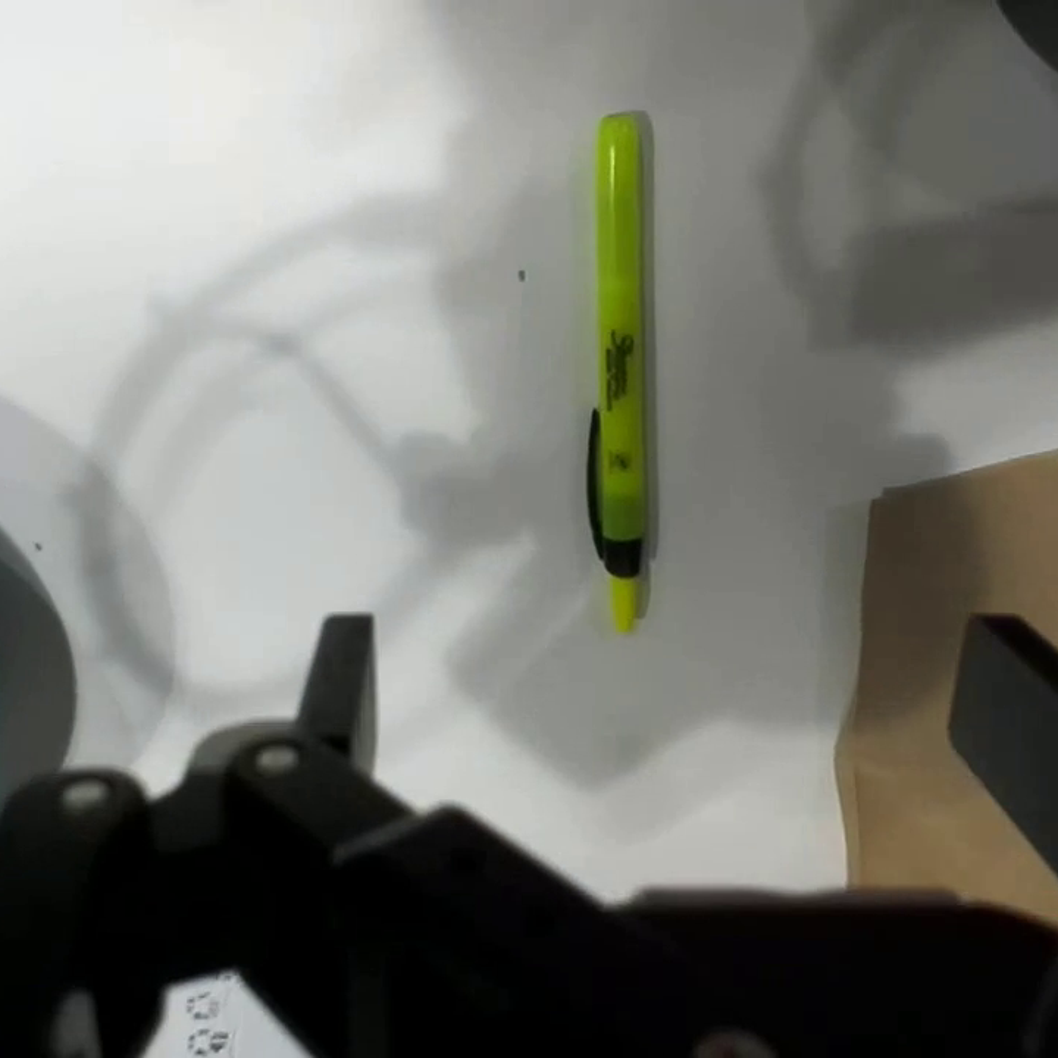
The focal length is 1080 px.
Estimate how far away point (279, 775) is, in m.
0.113
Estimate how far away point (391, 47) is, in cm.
28.7
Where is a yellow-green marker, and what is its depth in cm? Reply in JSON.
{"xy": [617, 428], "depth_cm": 31.9}
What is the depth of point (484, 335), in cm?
31.9
